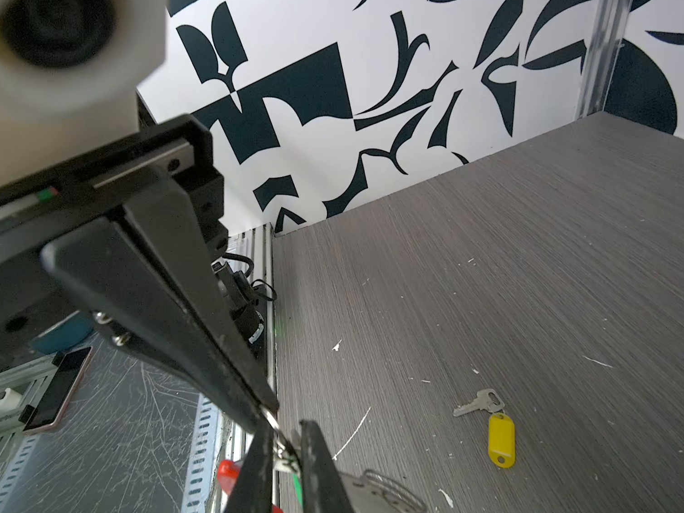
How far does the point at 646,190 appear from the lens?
540 mm

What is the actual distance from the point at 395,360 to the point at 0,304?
41.2 centimetres

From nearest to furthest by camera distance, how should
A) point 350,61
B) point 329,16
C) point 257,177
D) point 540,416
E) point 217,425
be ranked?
point 540,416 < point 217,425 < point 329,16 < point 350,61 < point 257,177

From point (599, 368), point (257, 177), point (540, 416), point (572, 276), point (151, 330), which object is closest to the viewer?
point (151, 330)

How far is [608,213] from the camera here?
526 millimetres

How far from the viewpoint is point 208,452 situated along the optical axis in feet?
1.26

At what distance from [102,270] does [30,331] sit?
0.05 metres

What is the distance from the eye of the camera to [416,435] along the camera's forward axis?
0.36 metres

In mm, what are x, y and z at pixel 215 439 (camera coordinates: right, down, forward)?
(-178, 239, 397)

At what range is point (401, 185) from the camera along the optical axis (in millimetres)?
787

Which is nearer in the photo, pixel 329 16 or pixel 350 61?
pixel 329 16

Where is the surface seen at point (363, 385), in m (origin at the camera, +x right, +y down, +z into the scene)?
(0.025, 0.161, 0.413)

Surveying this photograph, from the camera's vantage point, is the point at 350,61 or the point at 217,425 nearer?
the point at 217,425

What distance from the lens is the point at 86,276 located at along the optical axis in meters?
0.08

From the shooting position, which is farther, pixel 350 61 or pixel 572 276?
pixel 350 61

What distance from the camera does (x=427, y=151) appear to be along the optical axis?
29.53 inches

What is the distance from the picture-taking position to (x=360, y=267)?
57.1cm

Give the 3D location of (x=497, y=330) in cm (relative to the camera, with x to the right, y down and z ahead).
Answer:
(19.3, 9.0, 42.9)

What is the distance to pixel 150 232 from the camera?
91 mm

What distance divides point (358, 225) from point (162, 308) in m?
0.58

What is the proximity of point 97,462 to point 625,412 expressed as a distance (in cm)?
66.3

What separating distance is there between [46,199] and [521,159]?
75.1 cm

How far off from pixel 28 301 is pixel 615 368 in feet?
1.60
